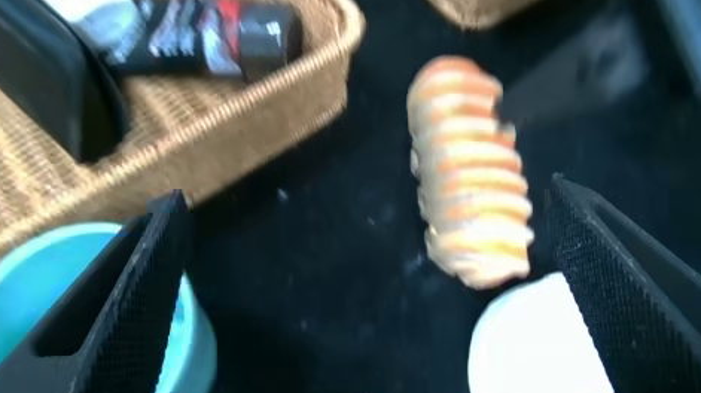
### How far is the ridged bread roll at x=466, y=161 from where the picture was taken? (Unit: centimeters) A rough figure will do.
Roughly 27 centimeters

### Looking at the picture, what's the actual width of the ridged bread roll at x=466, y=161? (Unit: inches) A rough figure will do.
Roughly 2 inches

